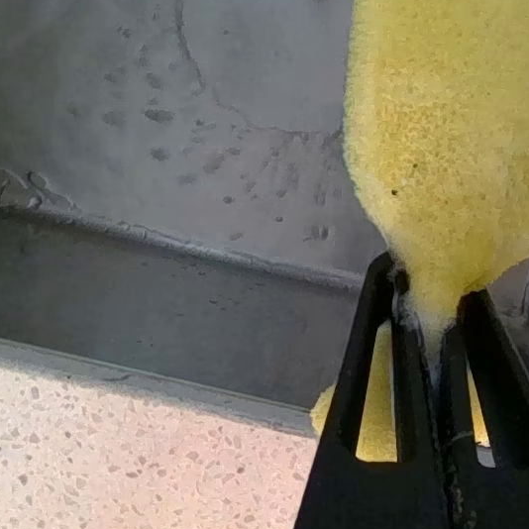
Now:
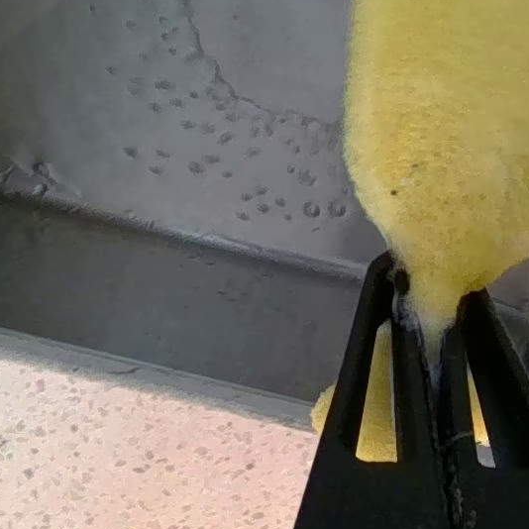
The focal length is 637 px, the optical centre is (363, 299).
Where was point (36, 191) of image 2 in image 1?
[31, 204]
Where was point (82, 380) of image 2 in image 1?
[76, 387]
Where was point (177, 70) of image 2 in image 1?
[169, 85]
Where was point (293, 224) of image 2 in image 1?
[285, 234]
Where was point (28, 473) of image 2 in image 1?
[22, 479]
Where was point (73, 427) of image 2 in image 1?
[67, 433]
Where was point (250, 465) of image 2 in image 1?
[240, 469]
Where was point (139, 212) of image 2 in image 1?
[132, 224]
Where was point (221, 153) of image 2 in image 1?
[213, 163]
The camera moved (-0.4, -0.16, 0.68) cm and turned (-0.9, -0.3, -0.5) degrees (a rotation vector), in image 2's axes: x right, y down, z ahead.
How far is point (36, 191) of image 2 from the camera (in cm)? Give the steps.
Match in image 1: (31, 204)
Lens distortion: small
With the camera's turn undone = (31, 204) rotated by (0.9, 0.3, 0.5) degrees = (35, 191)
Parallax in x = 35 - 36 = -1 px, too small to triangulate
Depth by eye: about 42.4 cm
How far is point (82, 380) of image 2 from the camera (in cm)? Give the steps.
Match in image 1: (76, 387)
Lens distortion: small
With the camera's turn undone = (76, 387) rotated by (0.9, 0.3, 0.5) degrees = (80, 374)
Parallax in y = 374 - 380 = -6 px, too small to triangulate
Depth by eye: about 23.8 cm
